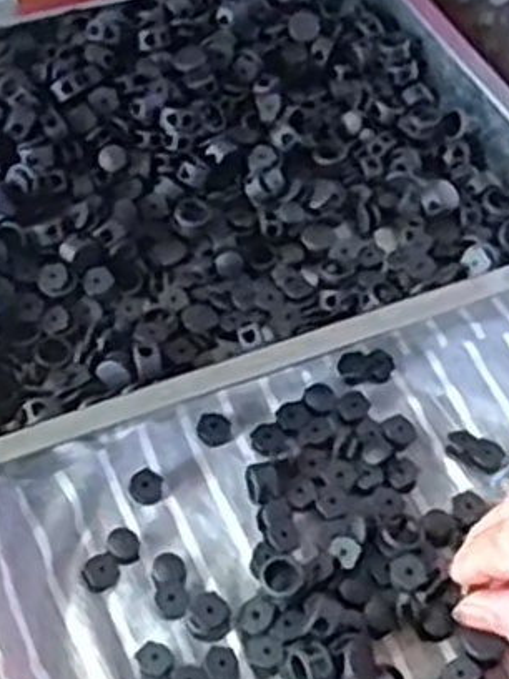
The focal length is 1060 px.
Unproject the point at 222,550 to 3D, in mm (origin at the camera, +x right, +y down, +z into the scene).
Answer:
(-13, 85, 425)

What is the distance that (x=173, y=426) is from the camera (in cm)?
45.4

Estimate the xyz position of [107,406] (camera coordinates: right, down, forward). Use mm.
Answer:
(-59, 27, 421)

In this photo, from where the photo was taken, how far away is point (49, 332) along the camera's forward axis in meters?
0.46

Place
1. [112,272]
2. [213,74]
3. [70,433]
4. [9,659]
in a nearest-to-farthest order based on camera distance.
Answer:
[9,659], [70,433], [112,272], [213,74]

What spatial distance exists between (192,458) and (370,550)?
8.5 centimetres

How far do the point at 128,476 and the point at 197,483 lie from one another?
2.9 centimetres

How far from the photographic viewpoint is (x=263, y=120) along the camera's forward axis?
0.54m

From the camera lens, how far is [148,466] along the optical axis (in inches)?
17.48

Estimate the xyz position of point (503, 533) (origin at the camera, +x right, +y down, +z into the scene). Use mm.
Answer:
(86, 68, 372)

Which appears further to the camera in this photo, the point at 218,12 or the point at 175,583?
the point at 218,12

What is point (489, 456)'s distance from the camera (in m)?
0.46

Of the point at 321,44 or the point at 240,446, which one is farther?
the point at 321,44

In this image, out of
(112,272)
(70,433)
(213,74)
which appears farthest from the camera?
(213,74)

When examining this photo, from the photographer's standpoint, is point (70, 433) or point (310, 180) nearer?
point (70, 433)

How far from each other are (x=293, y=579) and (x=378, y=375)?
0.11 metres

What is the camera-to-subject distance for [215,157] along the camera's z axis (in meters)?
0.52

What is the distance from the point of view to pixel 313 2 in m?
0.60

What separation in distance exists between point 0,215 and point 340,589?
0.723ft

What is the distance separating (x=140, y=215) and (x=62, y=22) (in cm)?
12.8

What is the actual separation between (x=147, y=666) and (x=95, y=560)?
0.05m

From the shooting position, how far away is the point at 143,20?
54.7cm

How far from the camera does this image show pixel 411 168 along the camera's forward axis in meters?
0.55
